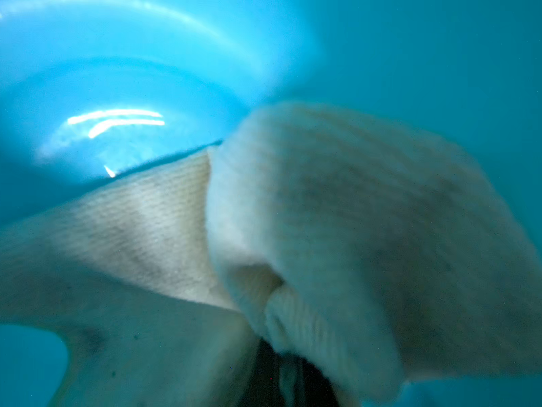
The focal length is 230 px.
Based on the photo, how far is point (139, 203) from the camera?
81mm

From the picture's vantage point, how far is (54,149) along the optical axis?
0.246 ft

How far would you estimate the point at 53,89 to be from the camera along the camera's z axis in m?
0.07

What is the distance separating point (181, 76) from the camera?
0.231 feet

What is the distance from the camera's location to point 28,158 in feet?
0.24

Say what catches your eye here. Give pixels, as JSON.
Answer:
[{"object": "cloth", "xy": [309, 229]}]

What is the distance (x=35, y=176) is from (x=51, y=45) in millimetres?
37

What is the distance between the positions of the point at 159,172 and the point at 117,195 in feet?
0.05

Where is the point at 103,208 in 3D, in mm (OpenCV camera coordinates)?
(-55, 1, 80)

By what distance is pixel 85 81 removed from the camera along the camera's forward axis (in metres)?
0.07

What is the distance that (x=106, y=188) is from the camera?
3.17 inches

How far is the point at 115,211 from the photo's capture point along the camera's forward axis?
0.263 ft

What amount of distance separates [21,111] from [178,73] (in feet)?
0.14

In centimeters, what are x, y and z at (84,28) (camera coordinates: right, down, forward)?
(-4.7, -4.2, 6.1)

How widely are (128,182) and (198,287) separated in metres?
0.05
